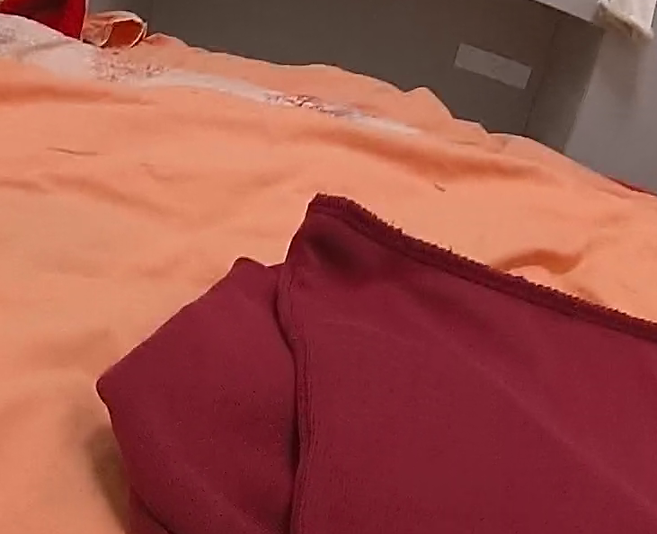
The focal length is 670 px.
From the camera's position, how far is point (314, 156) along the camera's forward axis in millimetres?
507

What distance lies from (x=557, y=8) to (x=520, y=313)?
1.63 m

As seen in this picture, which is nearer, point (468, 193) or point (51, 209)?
point (51, 209)

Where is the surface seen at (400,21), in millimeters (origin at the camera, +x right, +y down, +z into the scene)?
(262, -868, 2246)

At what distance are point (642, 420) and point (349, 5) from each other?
7.163 ft

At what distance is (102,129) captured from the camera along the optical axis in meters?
0.46

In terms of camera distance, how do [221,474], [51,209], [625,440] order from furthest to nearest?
[51,209], [625,440], [221,474]

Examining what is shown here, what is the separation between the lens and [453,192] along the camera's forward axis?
1.825ft

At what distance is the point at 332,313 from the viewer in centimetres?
28.4

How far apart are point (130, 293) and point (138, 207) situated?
0.396 ft

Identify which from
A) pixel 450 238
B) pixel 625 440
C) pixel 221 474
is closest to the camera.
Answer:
pixel 221 474

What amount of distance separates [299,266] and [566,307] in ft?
0.49

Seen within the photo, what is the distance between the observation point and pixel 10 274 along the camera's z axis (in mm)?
276

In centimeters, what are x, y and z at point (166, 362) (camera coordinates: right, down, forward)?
(-4.8, 2.8, 19.5)

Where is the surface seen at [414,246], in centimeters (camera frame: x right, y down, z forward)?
(4.2, -1.0, 32.5)

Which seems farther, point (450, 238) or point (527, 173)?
point (527, 173)

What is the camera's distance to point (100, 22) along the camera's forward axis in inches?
48.43

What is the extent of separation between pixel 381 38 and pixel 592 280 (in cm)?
199.1

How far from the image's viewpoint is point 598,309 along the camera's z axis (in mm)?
350

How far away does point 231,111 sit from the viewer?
0.53 meters

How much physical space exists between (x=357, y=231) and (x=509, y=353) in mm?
91

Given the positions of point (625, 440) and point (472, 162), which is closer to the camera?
point (625, 440)

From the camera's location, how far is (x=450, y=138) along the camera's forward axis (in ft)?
3.80
